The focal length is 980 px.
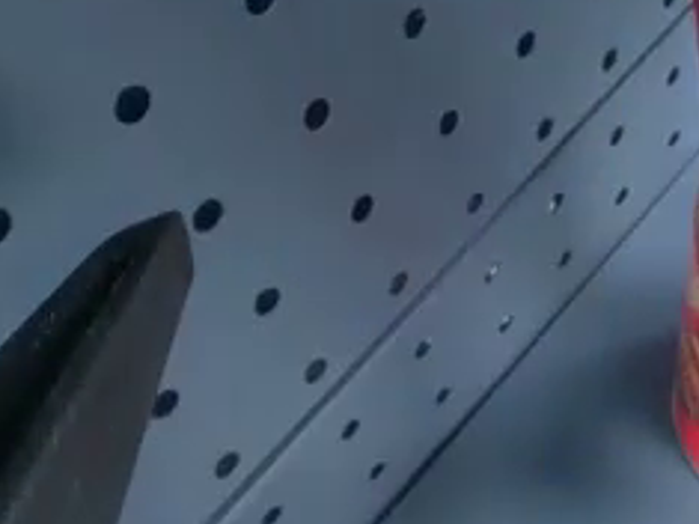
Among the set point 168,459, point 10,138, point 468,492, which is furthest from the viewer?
point 468,492

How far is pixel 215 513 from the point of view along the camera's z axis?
0.616 ft

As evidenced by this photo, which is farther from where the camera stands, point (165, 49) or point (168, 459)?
point (168, 459)

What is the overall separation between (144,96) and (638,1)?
0.13 meters

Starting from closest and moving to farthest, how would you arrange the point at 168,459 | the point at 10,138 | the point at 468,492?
the point at 10,138 → the point at 168,459 → the point at 468,492

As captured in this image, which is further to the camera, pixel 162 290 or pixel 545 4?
pixel 545 4

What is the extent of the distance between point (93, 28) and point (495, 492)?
0.15 metres

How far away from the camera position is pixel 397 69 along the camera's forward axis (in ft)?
0.55

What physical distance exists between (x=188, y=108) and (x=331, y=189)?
3.6 centimetres

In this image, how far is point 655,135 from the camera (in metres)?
0.25

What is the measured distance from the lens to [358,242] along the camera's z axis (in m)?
0.18

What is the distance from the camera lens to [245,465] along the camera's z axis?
18.7 cm

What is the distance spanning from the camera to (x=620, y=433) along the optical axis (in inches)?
8.89

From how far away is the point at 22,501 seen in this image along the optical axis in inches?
3.36

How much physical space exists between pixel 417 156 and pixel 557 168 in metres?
0.05

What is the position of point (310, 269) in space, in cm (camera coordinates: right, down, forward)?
(-0.6, 0.2, 17.5)

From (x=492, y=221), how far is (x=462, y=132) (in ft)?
0.10

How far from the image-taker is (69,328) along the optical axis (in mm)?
106

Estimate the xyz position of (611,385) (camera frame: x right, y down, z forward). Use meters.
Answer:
(0.065, 0.031, 0.234)

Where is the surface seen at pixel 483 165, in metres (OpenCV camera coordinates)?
(0.028, -0.020, 0.200)

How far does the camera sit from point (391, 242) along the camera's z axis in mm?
189

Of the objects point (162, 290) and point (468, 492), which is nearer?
point (162, 290)

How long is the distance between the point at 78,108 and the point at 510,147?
101 mm
